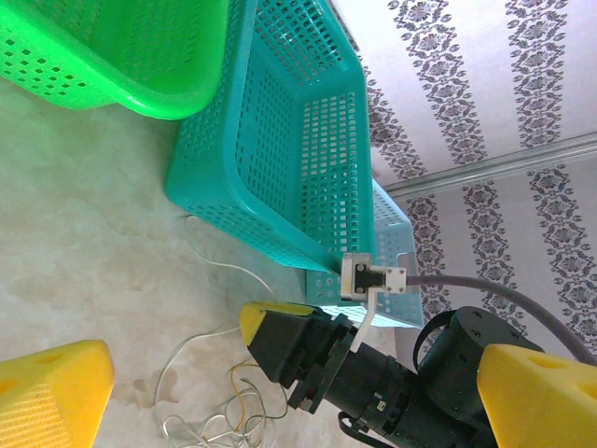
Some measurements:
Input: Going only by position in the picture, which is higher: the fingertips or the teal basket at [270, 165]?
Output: the teal basket at [270, 165]
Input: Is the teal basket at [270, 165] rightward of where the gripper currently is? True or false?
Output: false
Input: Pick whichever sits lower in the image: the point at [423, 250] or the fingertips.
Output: the fingertips
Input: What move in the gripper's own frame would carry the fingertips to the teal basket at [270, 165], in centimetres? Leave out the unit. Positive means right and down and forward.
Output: [-3.1, 6.3, 38.5]
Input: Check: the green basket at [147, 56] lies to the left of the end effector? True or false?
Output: true
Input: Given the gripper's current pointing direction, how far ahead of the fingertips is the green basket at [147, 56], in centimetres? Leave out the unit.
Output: 23.3
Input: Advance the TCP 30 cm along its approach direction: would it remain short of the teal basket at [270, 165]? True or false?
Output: true
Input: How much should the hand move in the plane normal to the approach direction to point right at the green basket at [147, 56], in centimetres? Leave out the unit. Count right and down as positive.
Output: [-11.1, -6.7]
